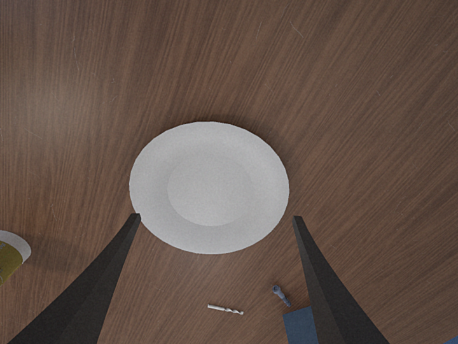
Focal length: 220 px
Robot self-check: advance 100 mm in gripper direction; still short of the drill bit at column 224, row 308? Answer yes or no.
no

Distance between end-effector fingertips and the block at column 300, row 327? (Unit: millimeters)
About 353 mm straight-line.

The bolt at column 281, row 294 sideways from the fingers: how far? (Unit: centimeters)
I'd say 9 cm to the right.

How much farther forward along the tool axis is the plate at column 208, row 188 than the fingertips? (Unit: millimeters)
Looks like 104 mm.

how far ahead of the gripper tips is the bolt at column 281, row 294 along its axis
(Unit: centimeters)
Something like 8 cm.

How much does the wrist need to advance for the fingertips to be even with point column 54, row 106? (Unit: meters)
That'd be 0.11 m.

